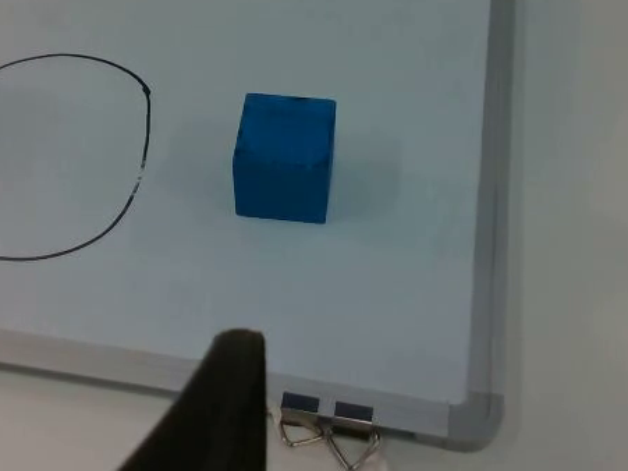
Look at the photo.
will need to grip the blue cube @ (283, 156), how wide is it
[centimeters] Just about 5.0 centimeters.
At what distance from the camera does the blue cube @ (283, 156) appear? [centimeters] About 43.4 centimeters from the camera.
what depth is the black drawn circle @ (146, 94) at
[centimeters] Looks like 53.7 centimeters.
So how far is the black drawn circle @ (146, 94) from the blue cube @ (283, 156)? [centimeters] It comes to 14.2 centimeters.
